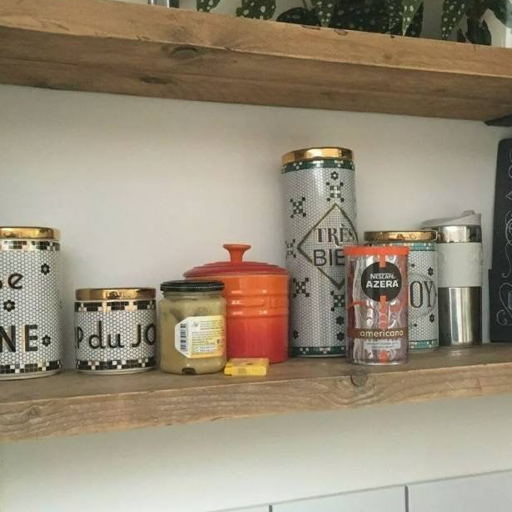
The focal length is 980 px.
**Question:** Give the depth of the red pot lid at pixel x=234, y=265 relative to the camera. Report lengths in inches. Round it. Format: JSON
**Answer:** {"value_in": 46}

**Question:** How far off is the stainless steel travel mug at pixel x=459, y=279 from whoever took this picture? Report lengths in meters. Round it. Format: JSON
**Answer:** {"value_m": 1.31}

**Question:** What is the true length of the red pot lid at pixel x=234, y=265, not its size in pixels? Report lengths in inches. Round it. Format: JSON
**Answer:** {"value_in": 5}

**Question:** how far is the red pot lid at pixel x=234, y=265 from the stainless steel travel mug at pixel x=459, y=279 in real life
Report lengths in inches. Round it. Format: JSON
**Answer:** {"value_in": 13}

